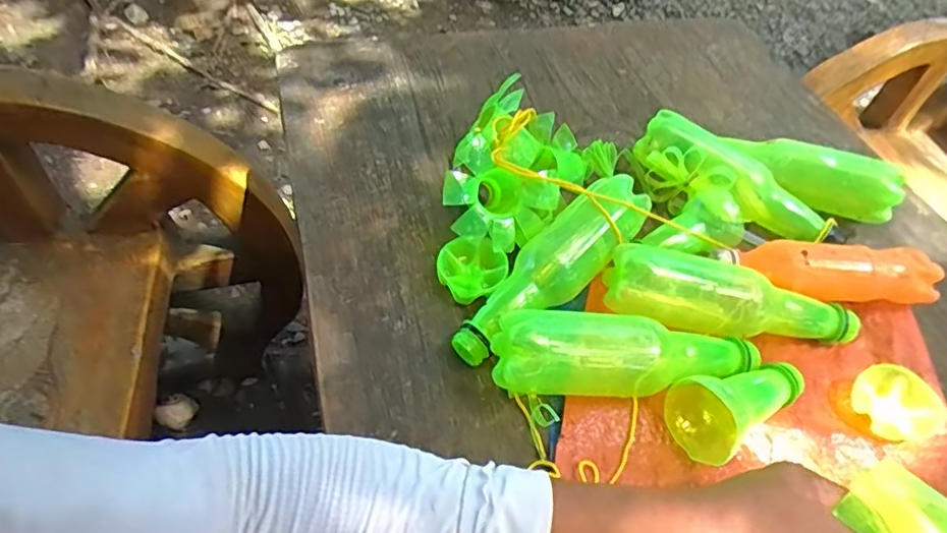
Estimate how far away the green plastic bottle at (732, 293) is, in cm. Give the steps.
Endpoints: (602, 272), (858, 332)
Physical size ≈ 20.4 cm
Apparent size = √((858 - 602)² + (332 - 272)²) = 263 px
Focal length ≈ 580 px
Depth = focal length × physical size / apparent size = 580 × 20.4 / 263 = 45.0 cm
